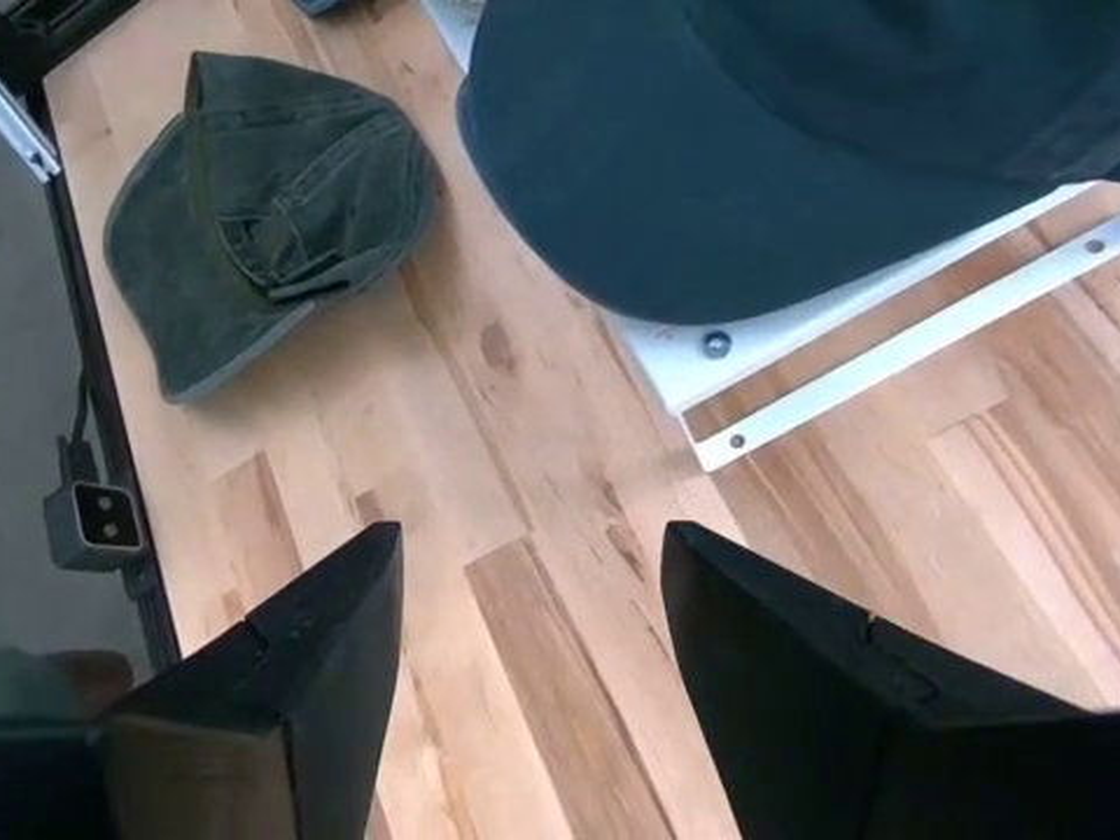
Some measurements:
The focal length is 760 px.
Query: I'm about to grab the hat seen at [274, 208]. How wide is it?
Result: 21.7 cm.
